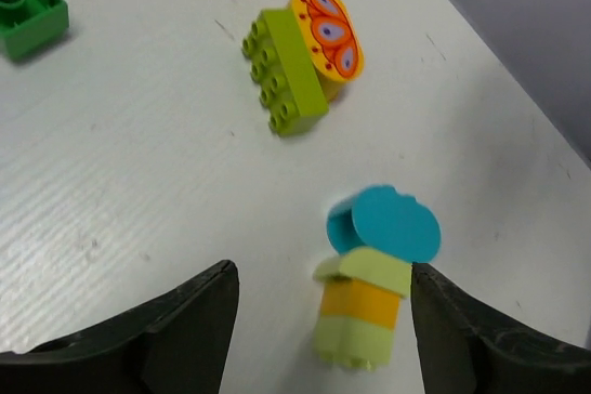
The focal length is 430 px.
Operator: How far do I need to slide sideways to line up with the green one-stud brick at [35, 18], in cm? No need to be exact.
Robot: Left 13 centimetres.
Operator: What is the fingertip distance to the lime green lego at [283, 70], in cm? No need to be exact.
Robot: 13 centimetres.
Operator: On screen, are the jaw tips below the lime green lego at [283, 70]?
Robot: Yes.
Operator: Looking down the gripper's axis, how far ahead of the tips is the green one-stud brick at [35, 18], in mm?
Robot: 101 millimetres.
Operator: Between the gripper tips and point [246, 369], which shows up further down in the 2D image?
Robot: Point [246, 369].
